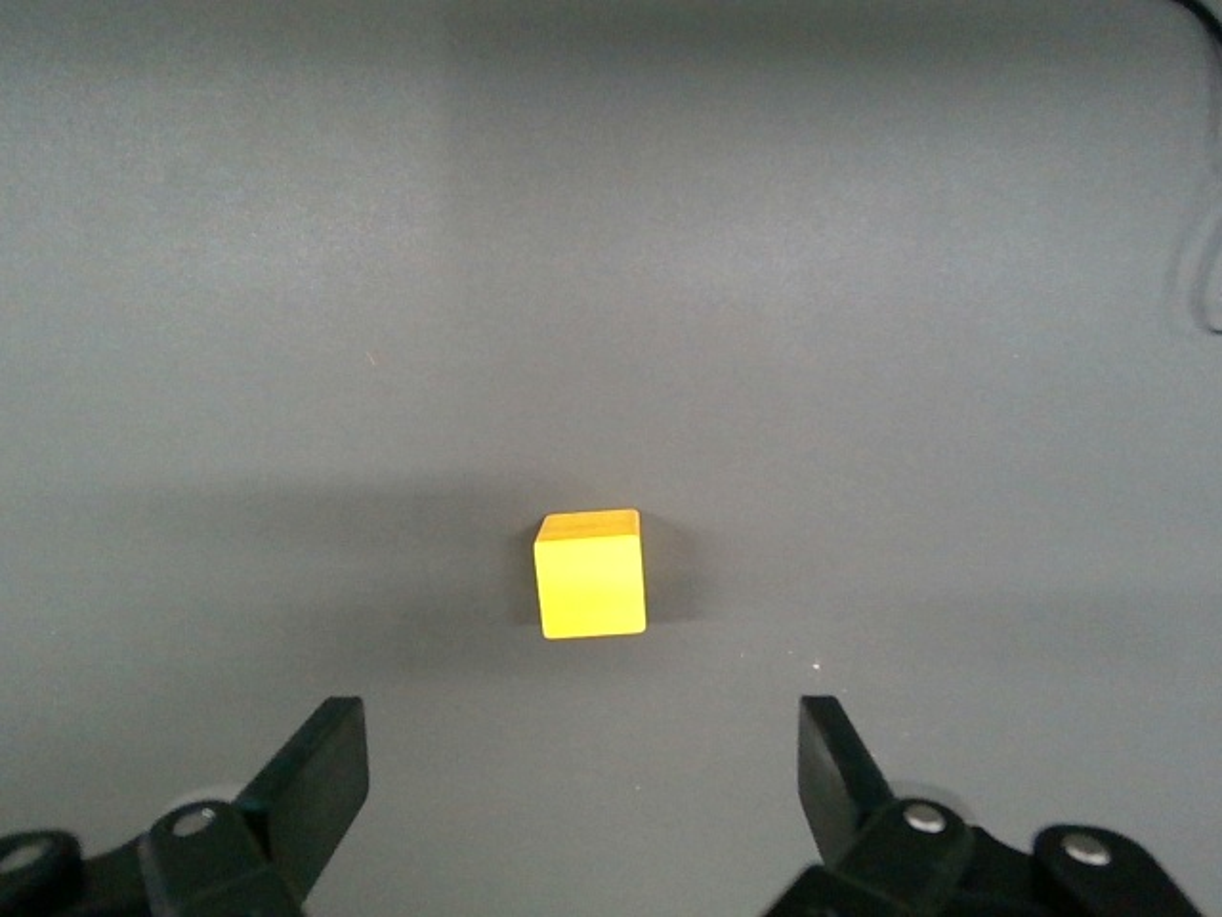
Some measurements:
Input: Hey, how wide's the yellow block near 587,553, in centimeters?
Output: Maybe 5.0 cm.
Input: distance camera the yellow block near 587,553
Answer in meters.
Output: Maybe 0.351 m.
